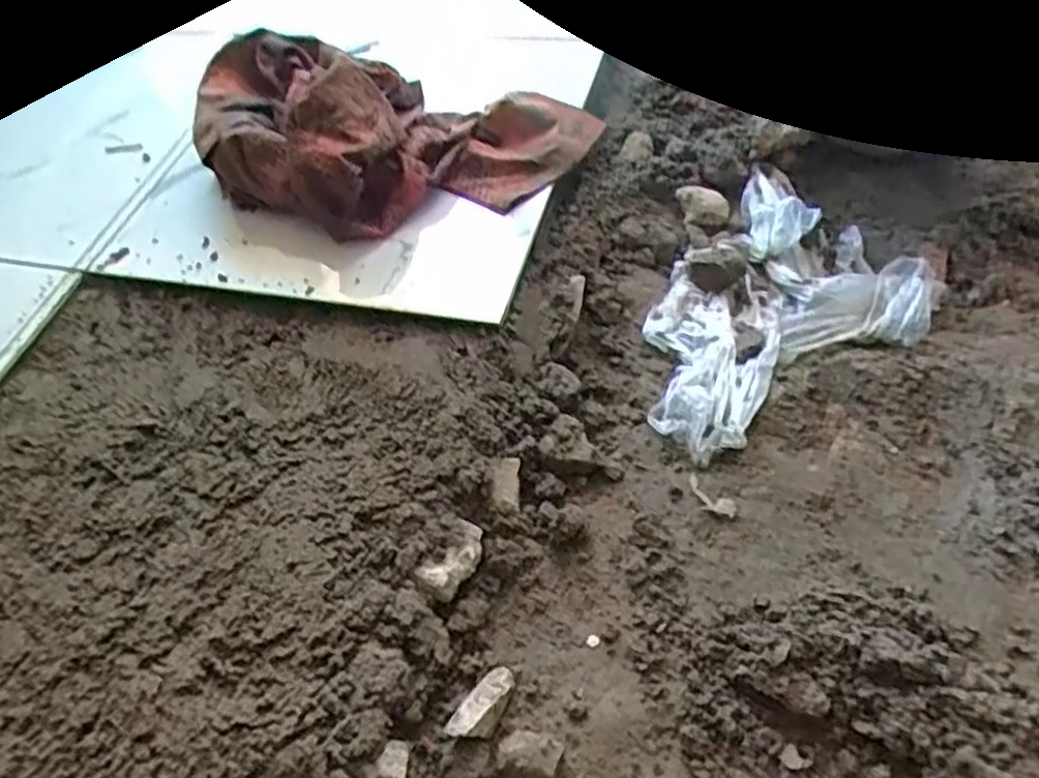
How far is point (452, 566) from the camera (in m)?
0.624
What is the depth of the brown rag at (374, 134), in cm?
85.1
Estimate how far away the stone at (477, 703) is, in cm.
58.0
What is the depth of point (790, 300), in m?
0.743
